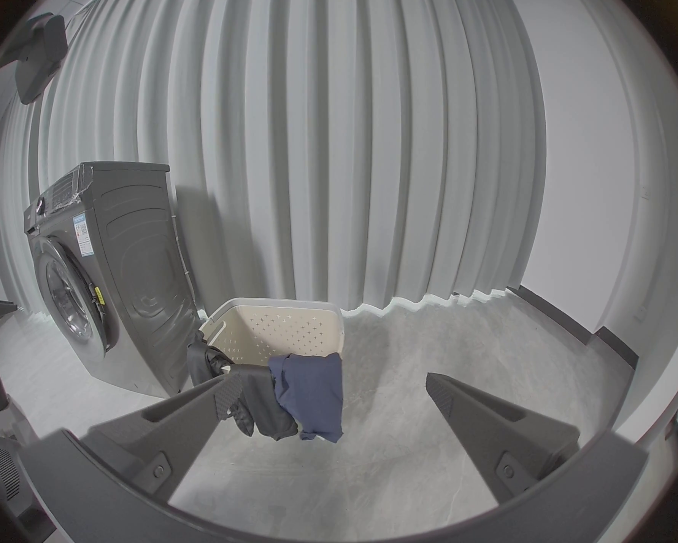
Which of the surface at (496, 273) and the surface at (338, 107) is at the greater distance from the camera?
The surface at (496, 273)

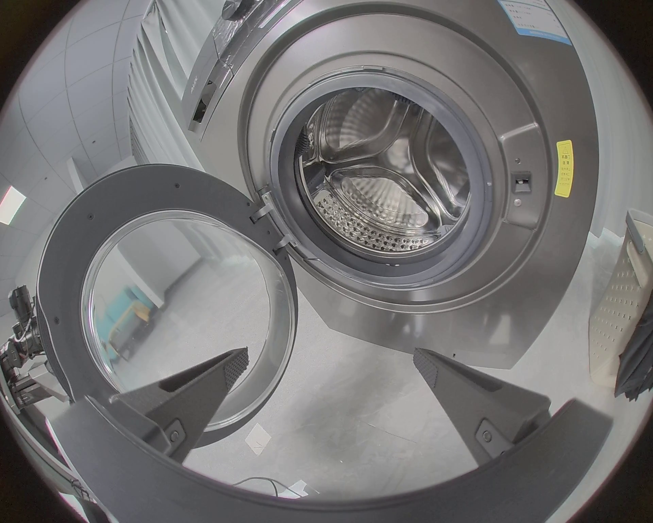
Which of the surface at (309, 365) and the surface at (484, 236) is at the greater distance from the camera?
The surface at (309, 365)

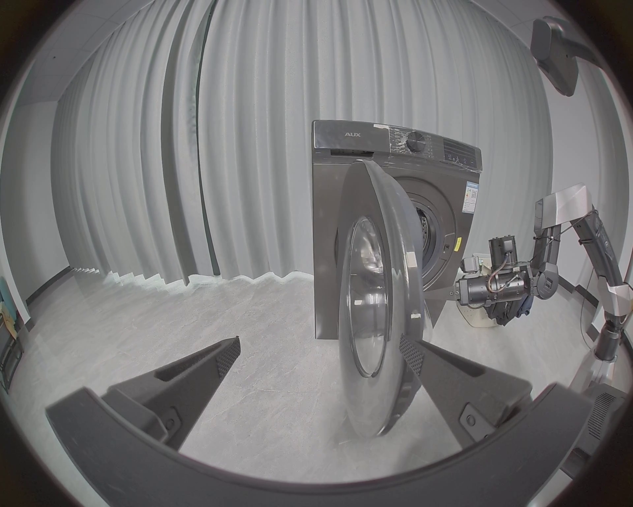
Which of the surface at (432, 268) and the surface at (267, 330) is at the greater distance from the camera?
The surface at (267, 330)

